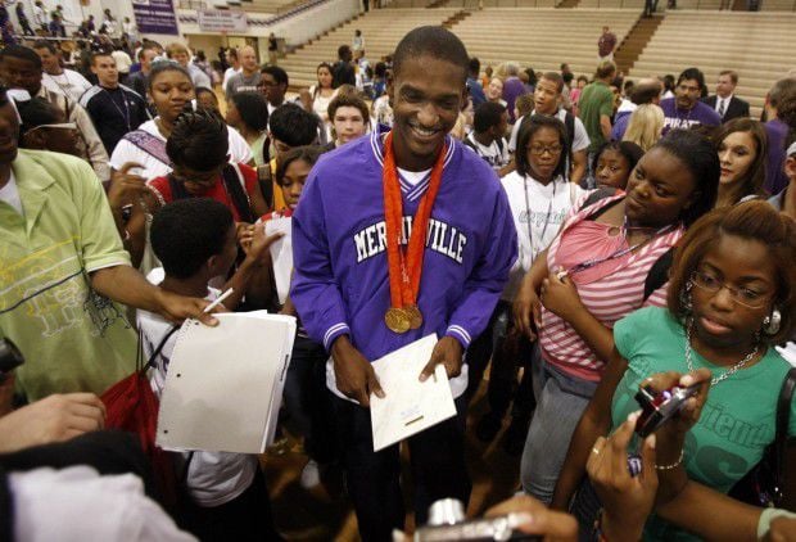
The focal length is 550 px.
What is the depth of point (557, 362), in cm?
141.3
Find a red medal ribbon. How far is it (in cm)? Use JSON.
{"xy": [394, 229], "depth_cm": 117.8}
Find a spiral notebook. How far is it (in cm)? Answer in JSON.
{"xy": [226, 383], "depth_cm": 105.2}
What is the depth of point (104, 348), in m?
1.214
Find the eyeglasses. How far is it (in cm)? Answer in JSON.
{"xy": [733, 292], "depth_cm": 98.4}
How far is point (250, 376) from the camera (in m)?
1.060
